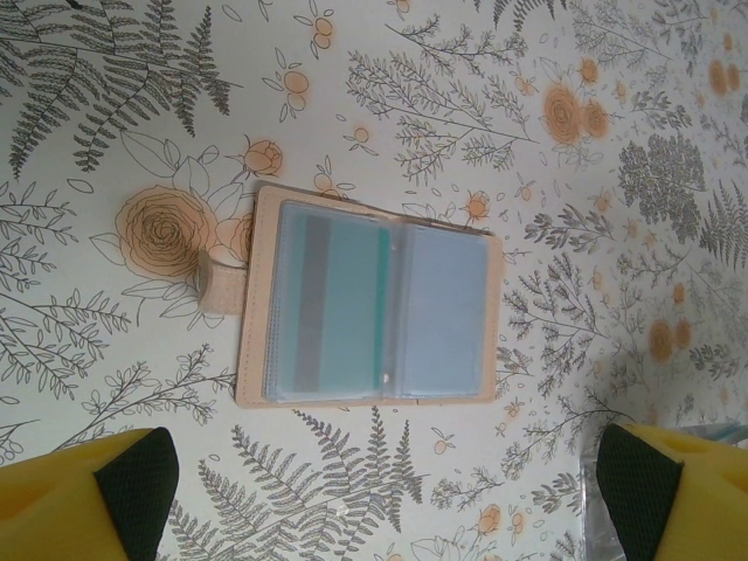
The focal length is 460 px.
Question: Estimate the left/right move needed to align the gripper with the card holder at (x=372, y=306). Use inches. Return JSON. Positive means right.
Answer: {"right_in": -0.2}

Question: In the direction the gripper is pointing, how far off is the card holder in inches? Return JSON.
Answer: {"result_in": 5.6}

